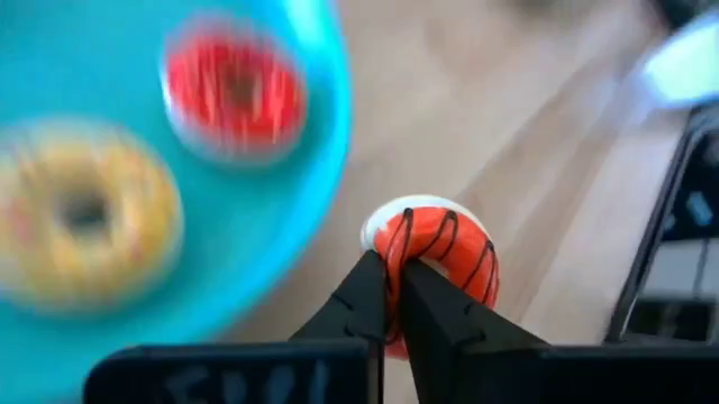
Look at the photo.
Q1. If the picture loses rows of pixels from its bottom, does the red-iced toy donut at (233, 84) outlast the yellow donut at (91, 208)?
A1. Yes.

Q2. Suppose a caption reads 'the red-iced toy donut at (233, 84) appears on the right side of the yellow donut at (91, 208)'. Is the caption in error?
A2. No.

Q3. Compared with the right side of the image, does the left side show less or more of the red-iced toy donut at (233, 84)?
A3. More.

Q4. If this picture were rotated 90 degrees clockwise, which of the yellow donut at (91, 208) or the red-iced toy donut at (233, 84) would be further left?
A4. The yellow donut.

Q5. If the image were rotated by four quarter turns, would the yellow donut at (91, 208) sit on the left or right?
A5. Left.

